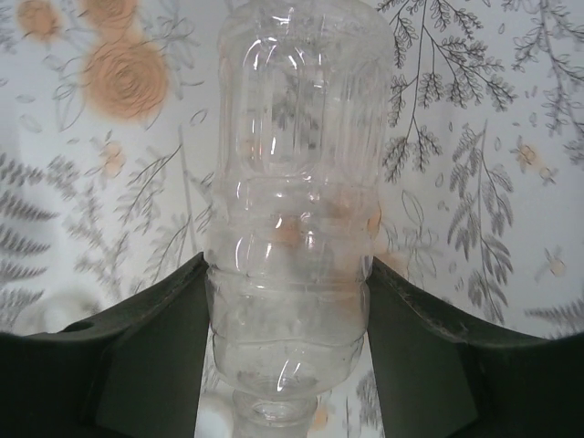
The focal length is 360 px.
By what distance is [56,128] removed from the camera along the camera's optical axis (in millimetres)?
193

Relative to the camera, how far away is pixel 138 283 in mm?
196

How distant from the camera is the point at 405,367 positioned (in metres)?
0.092

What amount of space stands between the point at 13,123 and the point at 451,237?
0.246 m

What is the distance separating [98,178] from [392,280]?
0.165m

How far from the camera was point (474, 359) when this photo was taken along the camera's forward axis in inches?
2.25

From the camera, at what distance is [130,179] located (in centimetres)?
19.4

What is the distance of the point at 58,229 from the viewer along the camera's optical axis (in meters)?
0.195

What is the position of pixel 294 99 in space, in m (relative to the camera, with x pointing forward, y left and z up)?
(0.134, 0.000, 0.044)

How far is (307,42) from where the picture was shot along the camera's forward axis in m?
0.130

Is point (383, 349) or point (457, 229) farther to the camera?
point (457, 229)

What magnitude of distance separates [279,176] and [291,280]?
3.9 centimetres

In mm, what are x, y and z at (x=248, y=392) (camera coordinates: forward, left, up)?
(136, 17, -67)

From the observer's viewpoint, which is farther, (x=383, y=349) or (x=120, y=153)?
(x=120, y=153)

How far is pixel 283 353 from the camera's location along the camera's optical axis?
13.0cm

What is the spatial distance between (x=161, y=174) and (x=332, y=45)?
0.113m

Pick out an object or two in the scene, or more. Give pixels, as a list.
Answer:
- clear bottle (287, 182)
